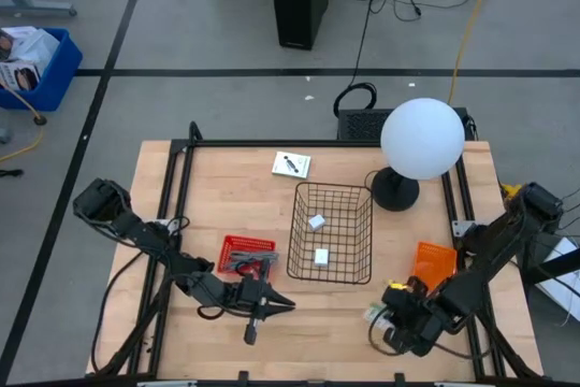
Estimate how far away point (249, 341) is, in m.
0.690
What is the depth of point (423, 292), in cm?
81.7
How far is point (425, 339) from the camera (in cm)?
62.6
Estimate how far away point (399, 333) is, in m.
0.738
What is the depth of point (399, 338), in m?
0.734
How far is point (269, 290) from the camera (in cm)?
74.8
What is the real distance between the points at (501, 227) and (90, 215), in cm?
88.1
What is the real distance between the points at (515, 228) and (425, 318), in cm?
23.6
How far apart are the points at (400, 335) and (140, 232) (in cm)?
58.3
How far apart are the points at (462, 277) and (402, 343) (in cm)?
20.7
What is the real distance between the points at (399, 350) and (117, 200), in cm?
66.9
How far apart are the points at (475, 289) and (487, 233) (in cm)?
26.3
